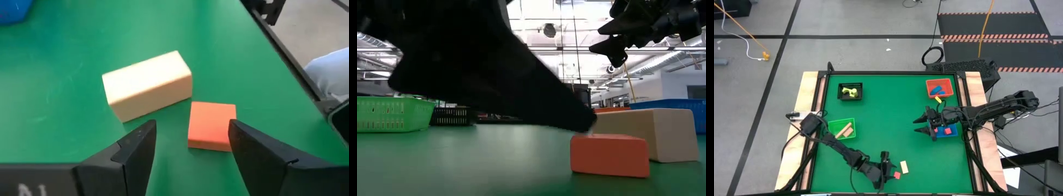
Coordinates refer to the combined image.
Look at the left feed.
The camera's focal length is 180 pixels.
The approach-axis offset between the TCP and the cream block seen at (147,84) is 2.1 centimeters.
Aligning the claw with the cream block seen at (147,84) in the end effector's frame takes 3.0 centimeters left and 2.4 centimeters up.
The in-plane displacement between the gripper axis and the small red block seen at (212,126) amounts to 1.3 centimeters right and 0.1 centimeters up.
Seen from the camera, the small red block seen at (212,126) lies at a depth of 11.3 centimeters.
